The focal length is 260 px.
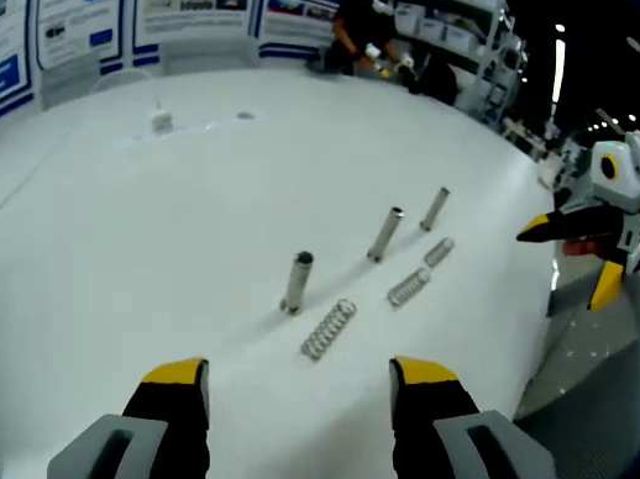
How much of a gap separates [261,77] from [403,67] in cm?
98.6

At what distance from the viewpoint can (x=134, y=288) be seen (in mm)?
168

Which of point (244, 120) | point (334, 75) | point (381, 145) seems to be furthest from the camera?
point (334, 75)

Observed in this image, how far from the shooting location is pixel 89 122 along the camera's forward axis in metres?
0.36

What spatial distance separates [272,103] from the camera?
1.821ft

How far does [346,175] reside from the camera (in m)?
0.36

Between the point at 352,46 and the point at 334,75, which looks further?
the point at 352,46

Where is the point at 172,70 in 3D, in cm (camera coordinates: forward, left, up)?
(71.7, 53.5, 64.0)

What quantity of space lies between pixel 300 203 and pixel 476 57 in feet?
7.80

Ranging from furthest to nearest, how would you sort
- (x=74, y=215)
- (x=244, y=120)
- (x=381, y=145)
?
(x=381, y=145), (x=244, y=120), (x=74, y=215)

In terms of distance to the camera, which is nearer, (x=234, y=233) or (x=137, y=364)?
(x=137, y=364)

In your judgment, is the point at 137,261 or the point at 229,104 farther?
the point at 229,104

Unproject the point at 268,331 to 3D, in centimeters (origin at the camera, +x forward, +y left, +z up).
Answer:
(17.7, 3.6, -6.6)

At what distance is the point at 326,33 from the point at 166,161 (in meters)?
2.62

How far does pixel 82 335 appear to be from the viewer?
125mm

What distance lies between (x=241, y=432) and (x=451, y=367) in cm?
17.0

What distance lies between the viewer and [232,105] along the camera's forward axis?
1.647 feet

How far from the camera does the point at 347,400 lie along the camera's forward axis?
15.2cm

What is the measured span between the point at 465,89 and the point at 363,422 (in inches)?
105.31

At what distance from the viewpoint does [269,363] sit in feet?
0.53

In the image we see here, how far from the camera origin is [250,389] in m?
0.14

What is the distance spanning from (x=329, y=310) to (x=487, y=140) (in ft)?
4.04

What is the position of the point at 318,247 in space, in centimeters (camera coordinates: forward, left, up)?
(24.7, 0.2, -0.8)
